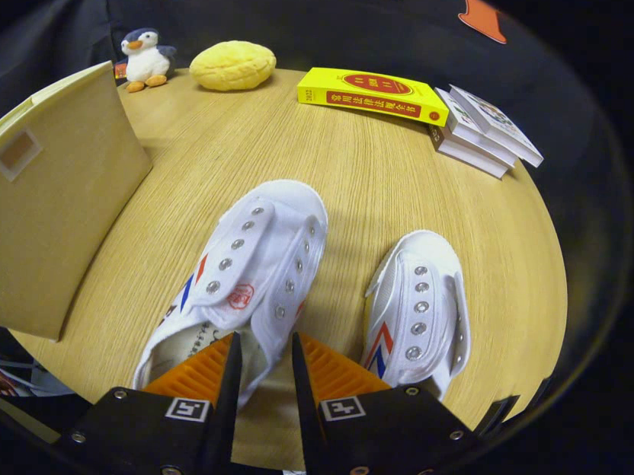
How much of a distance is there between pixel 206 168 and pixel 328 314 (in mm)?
231

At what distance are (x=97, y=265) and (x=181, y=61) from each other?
2.565ft

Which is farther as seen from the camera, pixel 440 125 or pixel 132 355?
pixel 440 125

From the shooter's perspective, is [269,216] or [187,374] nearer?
[187,374]

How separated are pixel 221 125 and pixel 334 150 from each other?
0.176m

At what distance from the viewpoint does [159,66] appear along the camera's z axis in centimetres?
36.8

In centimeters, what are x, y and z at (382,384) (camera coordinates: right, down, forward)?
(3.2, 7.1, 8.7)

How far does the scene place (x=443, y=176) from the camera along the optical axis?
12.49 inches

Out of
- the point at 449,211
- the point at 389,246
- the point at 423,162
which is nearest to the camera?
the point at 389,246

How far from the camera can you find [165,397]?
5.9cm

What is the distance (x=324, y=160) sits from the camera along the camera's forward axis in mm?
297

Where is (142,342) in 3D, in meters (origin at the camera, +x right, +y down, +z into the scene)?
(-0.142, 0.105, 0.156)

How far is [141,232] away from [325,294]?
0.197m

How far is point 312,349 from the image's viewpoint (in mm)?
124

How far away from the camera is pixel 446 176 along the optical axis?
0.318m

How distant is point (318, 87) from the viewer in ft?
1.126

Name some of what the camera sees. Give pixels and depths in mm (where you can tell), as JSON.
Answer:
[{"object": "round wooden table", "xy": [349, 173], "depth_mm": 290}, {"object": "penguin plush", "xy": [147, 55]}, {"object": "beige storage box", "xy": [29, 204]}, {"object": "yellow book", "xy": [372, 94], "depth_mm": 334}, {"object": "yellow bun-shaped cushion", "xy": [232, 65], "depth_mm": 323}]

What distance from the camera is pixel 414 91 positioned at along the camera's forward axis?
0.362 meters
